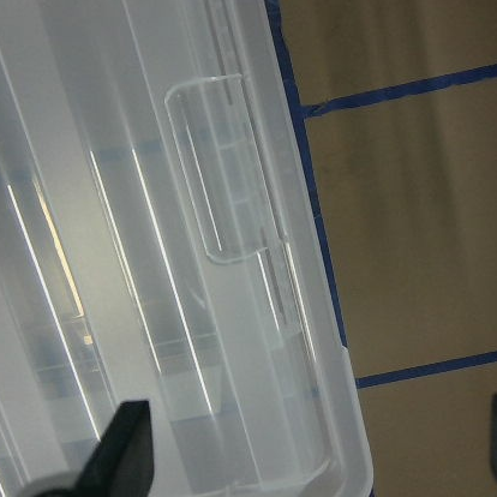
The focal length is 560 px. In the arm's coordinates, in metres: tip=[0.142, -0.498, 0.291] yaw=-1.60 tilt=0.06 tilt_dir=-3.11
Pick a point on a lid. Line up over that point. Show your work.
Lid: at (103, 245)
Where the gripper would land: (301, 295)
Offset right in the picture ~ -0.119 m
Offset up in the picture ~ 0.006 m
Picture right, in the arm's axes = (cos(yaw), sin(yaw)) = (cos(-1.60), sin(-1.60)) = (-0.029, -1.000)
Picture up, in the arm's axes = (-sin(yaw), cos(yaw)) = (1.000, -0.029)
Move = offset right * picture right + offset up * picture up = -0.119 * (-0.029, -1.000) + 0.006 * (1.000, -0.029) = (0.009, 0.119) m
New position = tip + move = (0.142, -0.498) + (0.009, 0.119) = (0.151, -0.379) m
Distance to move = sqrt(0.009**2 + 0.119**2) = 0.119 m
Lined up before the move (within 0.02 m)? 0.119 >= 0.02, so no
